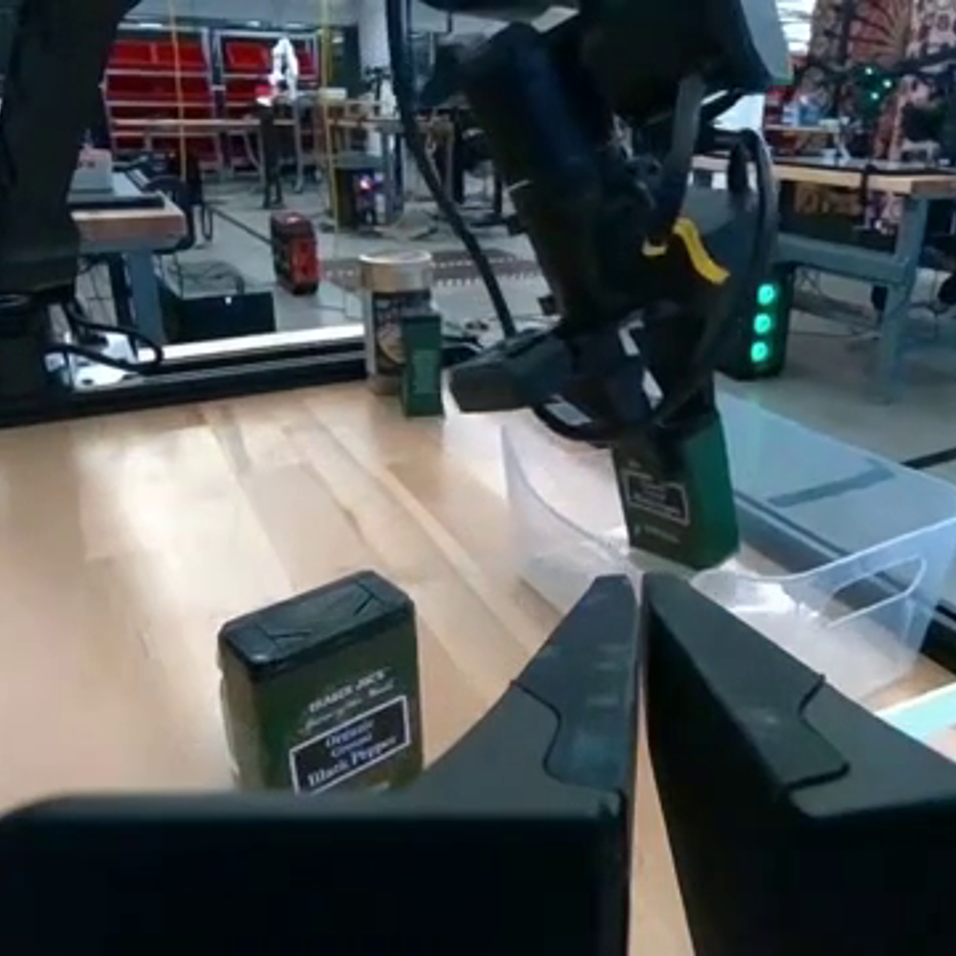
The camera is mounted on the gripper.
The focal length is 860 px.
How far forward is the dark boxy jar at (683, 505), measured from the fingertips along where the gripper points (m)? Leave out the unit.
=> 0.310
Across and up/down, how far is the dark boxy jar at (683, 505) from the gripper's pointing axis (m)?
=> right: 0.061 / down: 0.112
